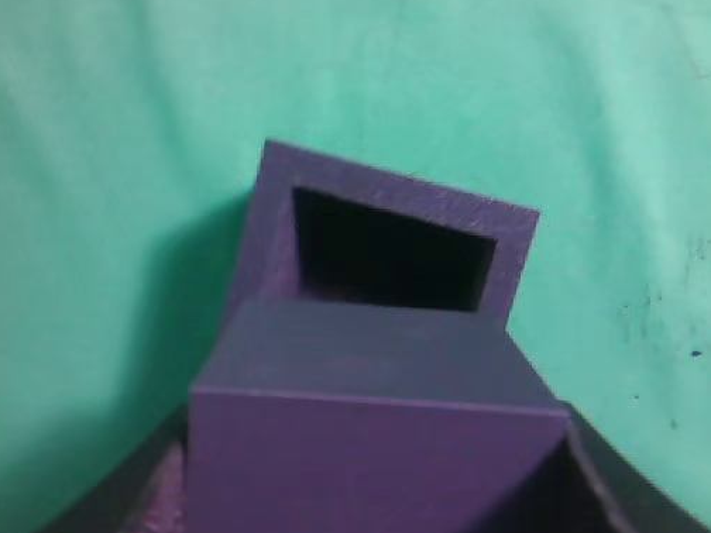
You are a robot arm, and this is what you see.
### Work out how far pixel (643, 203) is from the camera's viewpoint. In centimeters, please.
Looking through the camera, pixel (643, 203) is about 25.9 centimeters away.

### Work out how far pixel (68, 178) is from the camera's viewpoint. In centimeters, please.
Looking through the camera, pixel (68, 178) is about 29.2 centimeters away.

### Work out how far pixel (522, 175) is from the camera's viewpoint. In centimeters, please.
Looking through the camera, pixel (522, 175) is about 26.4 centimeters away.

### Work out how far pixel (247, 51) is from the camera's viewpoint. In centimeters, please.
Looking through the camera, pixel (247, 51) is about 27.6 centimeters away.

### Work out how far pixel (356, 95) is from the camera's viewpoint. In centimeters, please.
Looking through the camera, pixel (356, 95) is about 27.1 centimeters away.

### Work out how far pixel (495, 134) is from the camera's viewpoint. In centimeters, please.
Looking through the camera, pixel (495, 134) is about 26.4 centimeters away.

